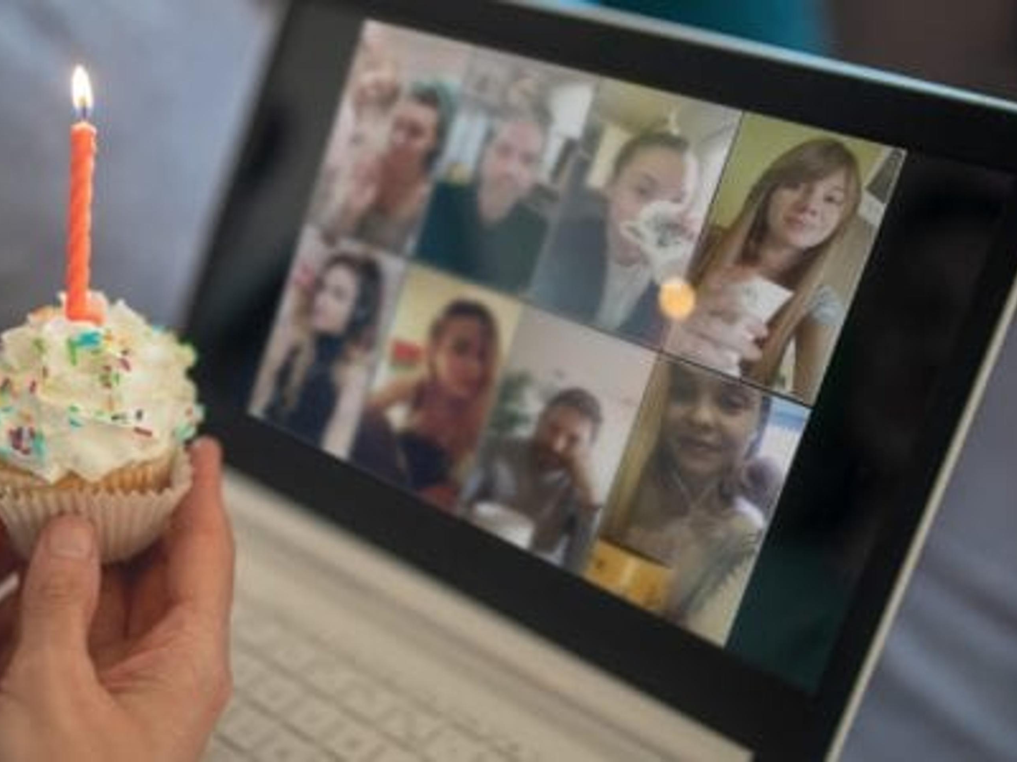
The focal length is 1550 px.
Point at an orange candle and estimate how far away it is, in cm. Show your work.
Location: (80, 200)
Endpoints: (80, 319), (82, 69)
Size in the image = sqrt((82 - 80)^2 + (319 - 69)^2) = 250 px
Physical size ≈ 7.1 cm
Depth = focal length * physical size / size in the image = 1550 * 7.1 / 250 = 44.0 cm
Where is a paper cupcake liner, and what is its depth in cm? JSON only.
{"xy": [84, 499], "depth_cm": 45.1}
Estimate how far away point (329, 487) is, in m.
0.546
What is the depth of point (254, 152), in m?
0.571
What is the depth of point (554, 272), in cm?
49.7
